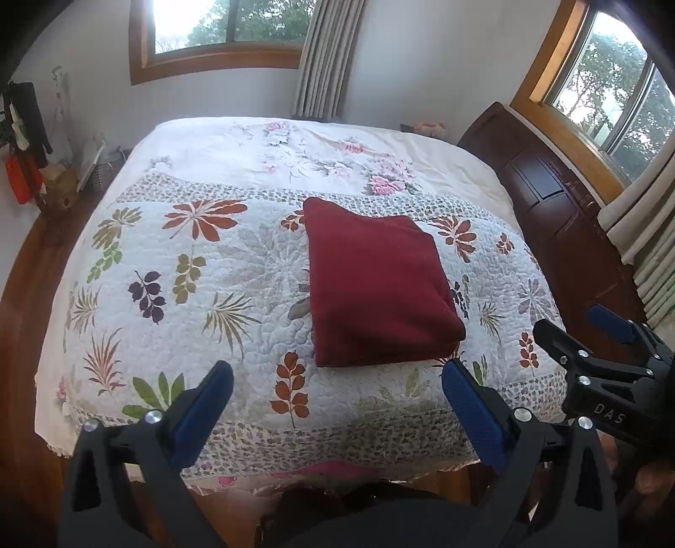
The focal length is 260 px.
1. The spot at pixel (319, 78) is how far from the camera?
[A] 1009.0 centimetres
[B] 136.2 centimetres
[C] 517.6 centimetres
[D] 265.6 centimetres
[B] 136.2 centimetres
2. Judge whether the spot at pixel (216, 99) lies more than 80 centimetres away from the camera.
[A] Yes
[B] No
[A] Yes
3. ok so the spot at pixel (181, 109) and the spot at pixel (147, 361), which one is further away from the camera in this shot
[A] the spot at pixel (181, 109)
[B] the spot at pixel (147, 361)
[A] the spot at pixel (181, 109)
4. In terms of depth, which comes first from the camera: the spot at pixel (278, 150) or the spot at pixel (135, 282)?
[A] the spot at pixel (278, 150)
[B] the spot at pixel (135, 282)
[B] the spot at pixel (135, 282)
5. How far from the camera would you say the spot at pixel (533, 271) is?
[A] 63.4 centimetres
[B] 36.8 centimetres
[A] 63.4 centimetres
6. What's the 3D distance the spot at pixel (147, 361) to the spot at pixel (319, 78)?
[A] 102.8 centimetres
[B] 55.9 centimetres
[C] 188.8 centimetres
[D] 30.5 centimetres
[C] 188.8 centimetres
